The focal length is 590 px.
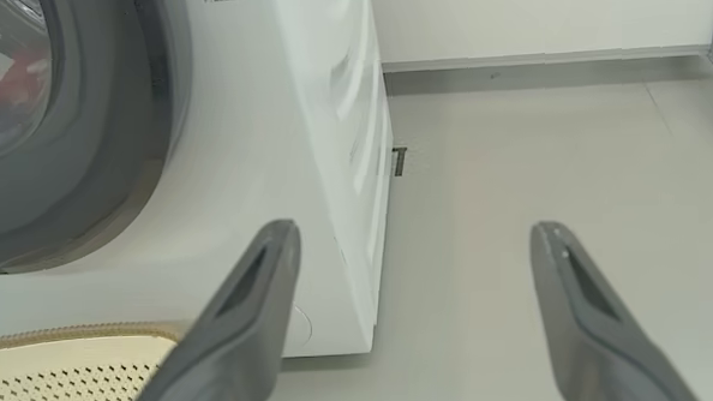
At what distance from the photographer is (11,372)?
0.565m

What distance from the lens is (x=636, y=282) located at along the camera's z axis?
0.645 meters

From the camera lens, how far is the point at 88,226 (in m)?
0.434

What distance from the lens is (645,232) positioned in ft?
2.309

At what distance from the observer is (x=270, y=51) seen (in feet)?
1.262

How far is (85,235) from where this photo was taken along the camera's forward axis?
0.440 metres

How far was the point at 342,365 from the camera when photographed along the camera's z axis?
2.091ft

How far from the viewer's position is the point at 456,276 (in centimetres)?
70.3

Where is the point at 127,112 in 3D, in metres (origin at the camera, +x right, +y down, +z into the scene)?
(-0.144, -0.056, 0.379)

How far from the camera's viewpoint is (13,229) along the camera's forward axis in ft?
1.419
